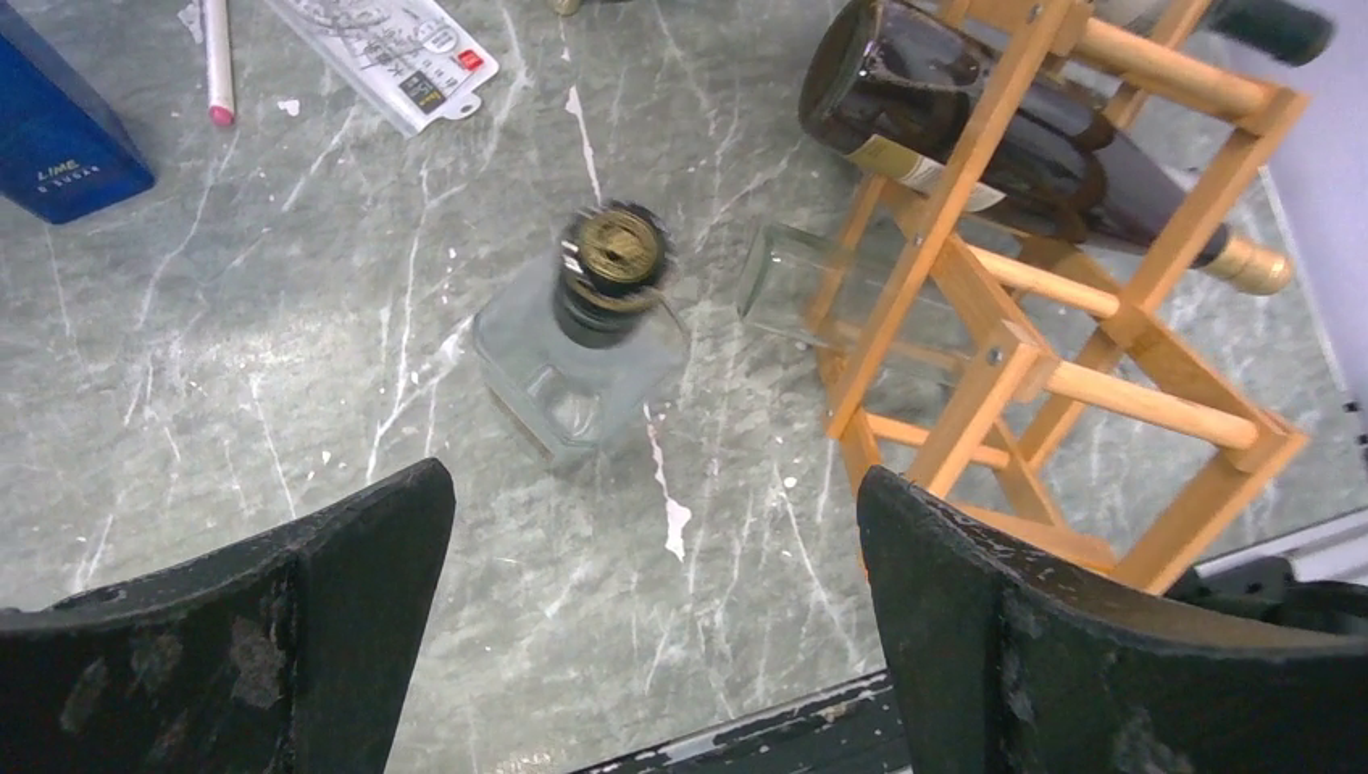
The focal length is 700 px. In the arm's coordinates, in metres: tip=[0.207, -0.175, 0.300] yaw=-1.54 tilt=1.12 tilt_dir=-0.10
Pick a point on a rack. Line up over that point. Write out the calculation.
Rack: pixel (1194, 403)
Spot straight below the gripper: (553, 516)
Gap right in the picture ≈ 0.221 m
Gap up in the picture ≈ 0.038 m
Picture right, in the arm's axes = (cos(yaw), sin(yaw)) = (cos(-1.54), sin(-1.54)) = (0.031, -1.000)
Picture up, in the arm's axes = (-sin(yaw), cos(yaw)) = (1.000, 0.031)
Move = gap right * picture right + gap up * picture up = 0.221 * (0.031, -1.000) + 0.038 * (1.000, 0.031) = (0.045, -0.220) m
New position = tip + move = (0.207, -0.175) + (0.045, -0.220) = (0.252, -0.395) m
Distance to move = sqrt(0.045^2 + (-0.220)^2) = 0.225 m
Lined up before moving (within 0.02 m)? 0.225 >= 0.02, so no
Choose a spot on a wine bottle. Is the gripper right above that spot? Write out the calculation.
Wine bottle: pixel (1075, 189)
Spot straight below the gripper: (553, 516)
Gap right in the picture ≈ 0.250 m
Gap up in the picture ≈ 0.168 m
Picture right, in the arm's axes = (cos(yaw), sin(yaw)) = (cos(-1.54), sin(-1.54)) = (0.031, -1.000)
Picture up, in the arm's axes = (-sin(yaw), cos(yaw)) = (1.000, 0.031)
Move = gap right * picture right + gap up * picture up = 0.250 * (0.031, -1.000) + 0.168 * (1.000, 0.031) = (0.176, -0.245) m
New position = tip + move = (0.207, -0.175) + (0.176, -0.245) = (0.383, -0.420) m
Distance to move = sqrt(0.176^2 + (-0.245)^2) = 0.302 m
Lined up (within 0.02 m)? 0.302 >= 0.02, so no
